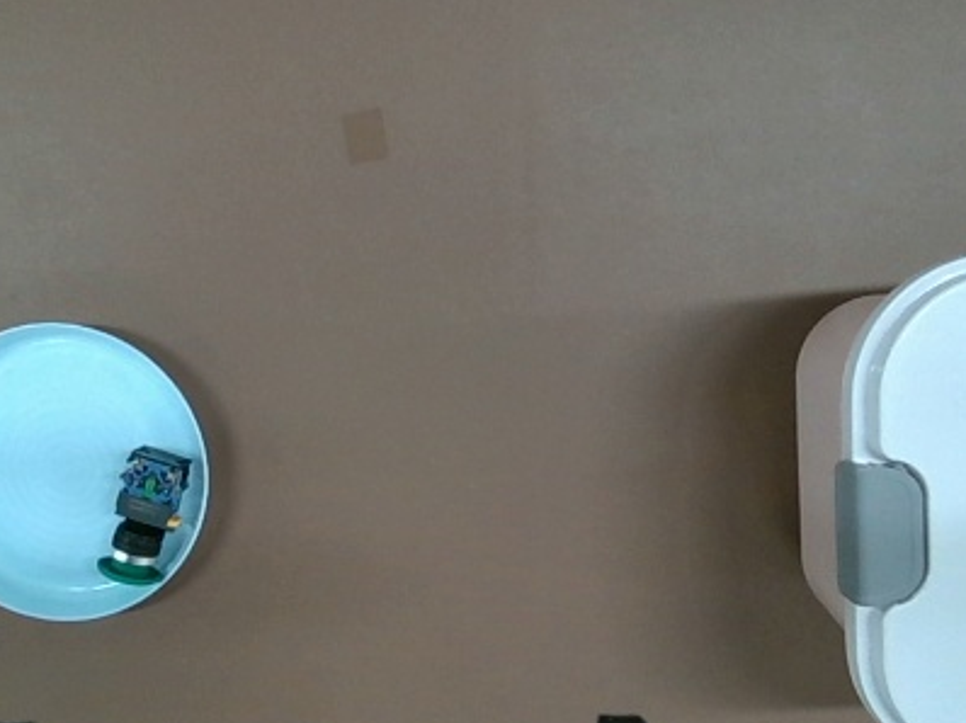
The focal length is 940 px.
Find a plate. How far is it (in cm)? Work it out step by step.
Location: (13, 467)
Endpoints: (59, 323), (59, 619)
Size in pixels = 619 - 323 = 296 px
Physical size ≈ 18.4 cm
Depth = focal length * physical size / size in pixels = 940 * 18.4 / 296 = 58.4 cm
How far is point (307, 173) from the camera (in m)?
0.563
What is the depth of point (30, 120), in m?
0.568
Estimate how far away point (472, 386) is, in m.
0.573
